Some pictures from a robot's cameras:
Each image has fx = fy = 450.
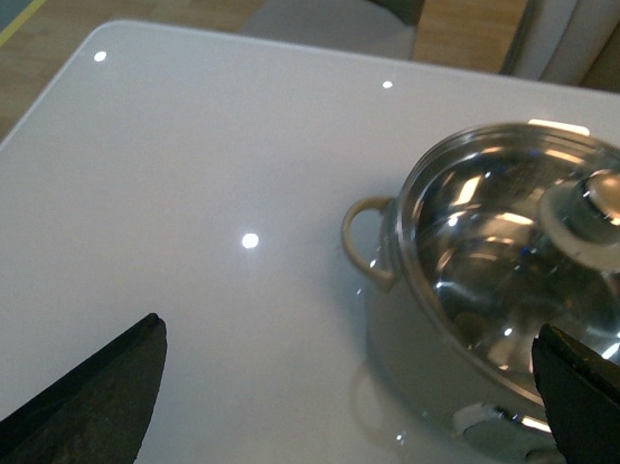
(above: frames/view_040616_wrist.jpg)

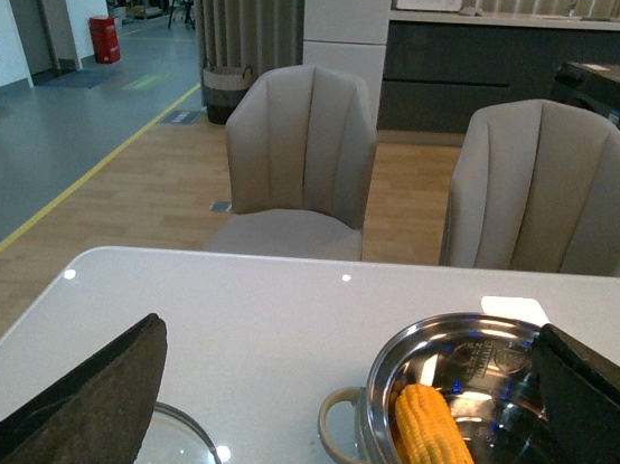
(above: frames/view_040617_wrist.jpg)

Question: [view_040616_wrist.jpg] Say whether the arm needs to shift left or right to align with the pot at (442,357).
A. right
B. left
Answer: A

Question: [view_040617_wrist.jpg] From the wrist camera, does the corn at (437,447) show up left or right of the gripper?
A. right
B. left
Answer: A

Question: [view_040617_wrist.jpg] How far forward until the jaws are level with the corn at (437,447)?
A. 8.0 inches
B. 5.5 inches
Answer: B

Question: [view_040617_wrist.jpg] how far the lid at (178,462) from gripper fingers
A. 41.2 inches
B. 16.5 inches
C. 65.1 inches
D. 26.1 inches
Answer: B

